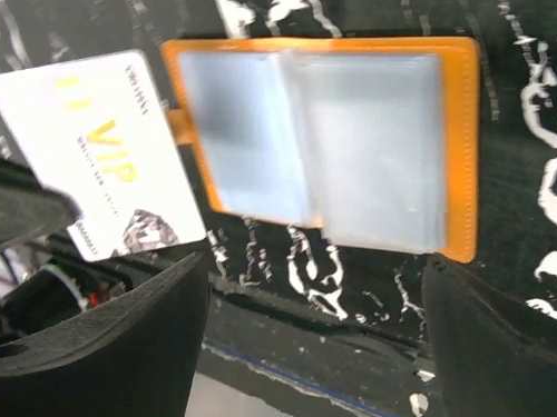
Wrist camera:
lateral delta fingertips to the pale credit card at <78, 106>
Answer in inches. Left by 3.2 inches.
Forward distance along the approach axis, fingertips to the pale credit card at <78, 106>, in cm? 5.0 centimeters.
